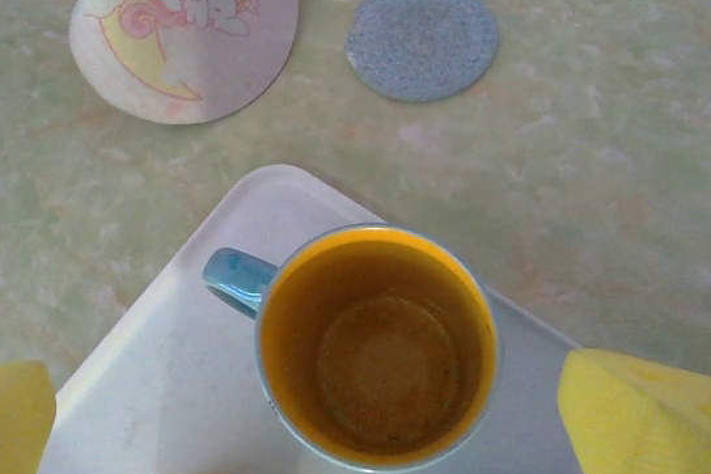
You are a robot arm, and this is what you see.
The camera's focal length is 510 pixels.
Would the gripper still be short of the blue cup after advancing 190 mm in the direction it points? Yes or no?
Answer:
no
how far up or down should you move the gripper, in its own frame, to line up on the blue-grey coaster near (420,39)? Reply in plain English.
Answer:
11 mm up relative to the gripper axis.
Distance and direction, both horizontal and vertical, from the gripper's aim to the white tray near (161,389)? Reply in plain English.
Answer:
80 mm to the left and 163 mm down, then it's aligned.
